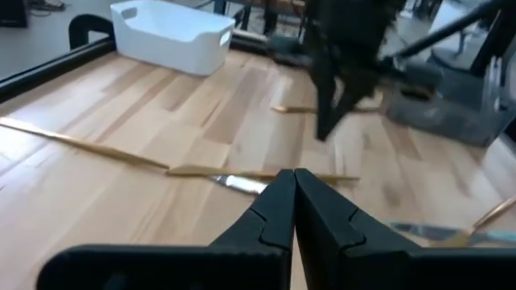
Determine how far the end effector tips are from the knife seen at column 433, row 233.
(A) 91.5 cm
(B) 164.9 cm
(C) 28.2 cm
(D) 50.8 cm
(C) 28.2 cm
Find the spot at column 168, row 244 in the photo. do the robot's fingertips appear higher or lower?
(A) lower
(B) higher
(B) higher
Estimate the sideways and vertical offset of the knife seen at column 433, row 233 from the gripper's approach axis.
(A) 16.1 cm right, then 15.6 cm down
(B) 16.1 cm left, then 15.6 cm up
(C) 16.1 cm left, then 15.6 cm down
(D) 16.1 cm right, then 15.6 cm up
(A) 16.1 cm right, then 15.6 cm down
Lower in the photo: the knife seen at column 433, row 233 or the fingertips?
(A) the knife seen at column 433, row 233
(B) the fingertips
(A) the knife seen at column 433, row 233
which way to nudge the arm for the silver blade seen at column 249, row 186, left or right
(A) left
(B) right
(A) left
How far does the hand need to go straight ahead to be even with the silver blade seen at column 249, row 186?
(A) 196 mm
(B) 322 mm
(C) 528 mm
(A) 196 mm
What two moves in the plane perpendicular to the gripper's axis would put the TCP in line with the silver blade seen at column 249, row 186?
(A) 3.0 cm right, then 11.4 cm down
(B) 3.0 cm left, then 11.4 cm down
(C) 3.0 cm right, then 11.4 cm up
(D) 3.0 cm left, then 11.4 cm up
(B) 3.0 cm left, then 11.4 cm down
